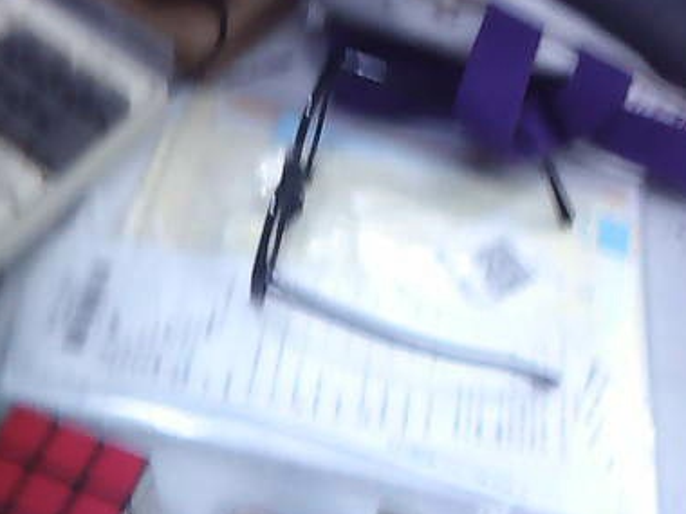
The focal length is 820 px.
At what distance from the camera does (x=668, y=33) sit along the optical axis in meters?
0.465

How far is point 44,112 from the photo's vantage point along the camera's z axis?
1.325 ft

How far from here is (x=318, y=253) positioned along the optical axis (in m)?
0.416

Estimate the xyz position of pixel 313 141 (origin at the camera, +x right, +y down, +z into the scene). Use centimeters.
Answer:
(-1.7, -6.4, 45.9)

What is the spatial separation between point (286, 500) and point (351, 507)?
0.028m

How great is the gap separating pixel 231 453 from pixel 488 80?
0.226 meters

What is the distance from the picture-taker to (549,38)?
460mm

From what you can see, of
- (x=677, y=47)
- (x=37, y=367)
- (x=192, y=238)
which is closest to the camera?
(x=37, y=367)

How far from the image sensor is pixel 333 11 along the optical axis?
501 millimetres

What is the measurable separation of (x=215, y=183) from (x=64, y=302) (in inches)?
4.06

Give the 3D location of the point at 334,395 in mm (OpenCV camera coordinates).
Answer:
(-4, 64, 372)

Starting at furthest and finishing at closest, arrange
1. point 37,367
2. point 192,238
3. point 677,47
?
point 677,47 > point 192,238 > point 37,367

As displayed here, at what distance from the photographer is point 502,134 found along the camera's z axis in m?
0.426

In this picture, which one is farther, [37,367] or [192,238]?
[192,238]

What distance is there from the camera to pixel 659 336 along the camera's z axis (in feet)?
1.388

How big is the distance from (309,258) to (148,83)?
128mm

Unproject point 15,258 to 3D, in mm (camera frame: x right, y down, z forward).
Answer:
(-161, 1, 395)

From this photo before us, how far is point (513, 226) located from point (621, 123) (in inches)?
3.25

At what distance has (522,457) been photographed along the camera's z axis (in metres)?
0.370

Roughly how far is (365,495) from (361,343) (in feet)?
0.236

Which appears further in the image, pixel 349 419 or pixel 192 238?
pixel 192 238

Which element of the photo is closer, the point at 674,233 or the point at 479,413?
the point at 479,413

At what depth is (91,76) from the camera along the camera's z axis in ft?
1.386
